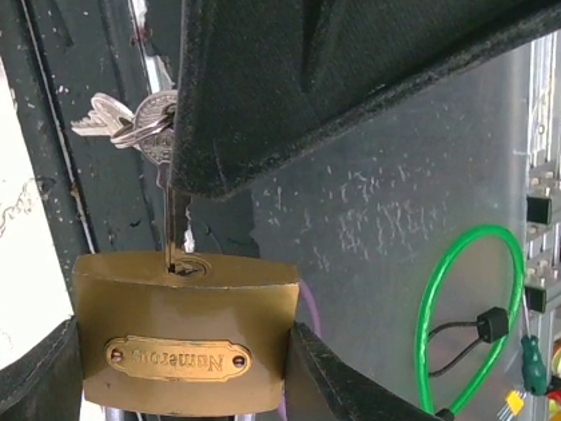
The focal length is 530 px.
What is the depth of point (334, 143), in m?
0.429
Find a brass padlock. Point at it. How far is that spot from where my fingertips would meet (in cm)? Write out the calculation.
Where the fingertips would meet: at (189, 335), depth ≈ 14.9 cm
Brass padlock: at (189, 344), depth ≈ 13.3 cm
Ahead = object depth − fingertip depth = 13.3 − 14.9 = -1.6 cm
Right of the fingertips ≈ 0.1 cm
Down from the fingertips ≈ 0.0 cm
Straight-line distance = √(ahead² + right² + down²) = √((-1.6)² + 0.1² + 0.0²) = 1.6 cm
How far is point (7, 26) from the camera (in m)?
0.290
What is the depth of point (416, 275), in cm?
52.5
